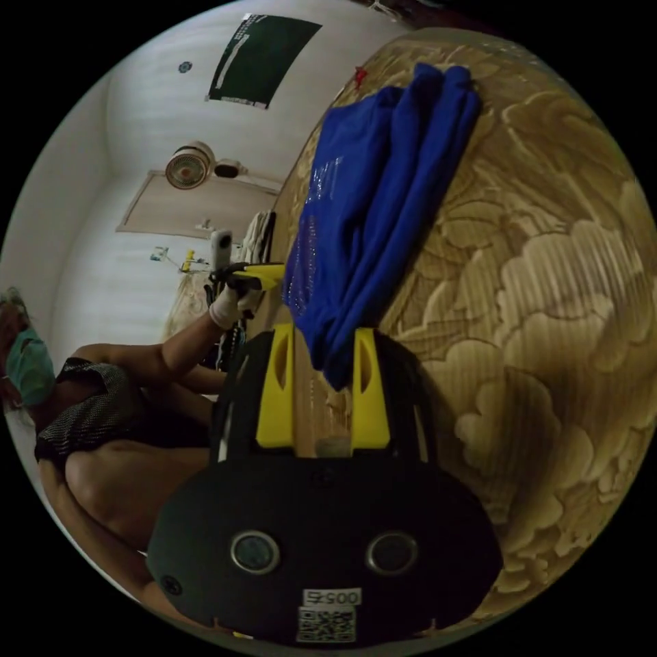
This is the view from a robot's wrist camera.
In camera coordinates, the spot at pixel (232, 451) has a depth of 6 centimeters.
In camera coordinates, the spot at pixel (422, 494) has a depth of 4 centimeters.
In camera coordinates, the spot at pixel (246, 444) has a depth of 6 centimeters.
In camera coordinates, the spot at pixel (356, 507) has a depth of 4 centimeters.
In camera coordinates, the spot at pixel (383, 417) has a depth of 7 centimeters.
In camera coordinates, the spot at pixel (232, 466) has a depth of 5 centimeters.
